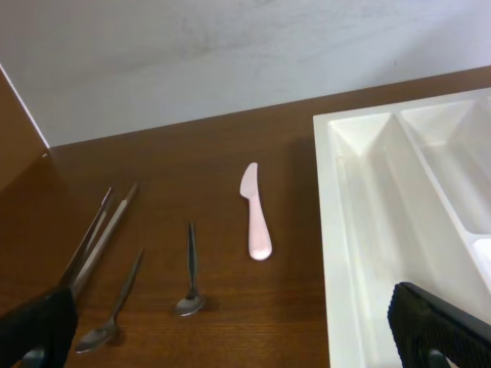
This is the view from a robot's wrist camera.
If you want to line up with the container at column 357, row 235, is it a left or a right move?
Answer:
right
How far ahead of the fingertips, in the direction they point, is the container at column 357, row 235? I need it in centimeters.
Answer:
18.2
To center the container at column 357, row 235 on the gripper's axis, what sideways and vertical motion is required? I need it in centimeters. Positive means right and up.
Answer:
[11.2, -10.3]
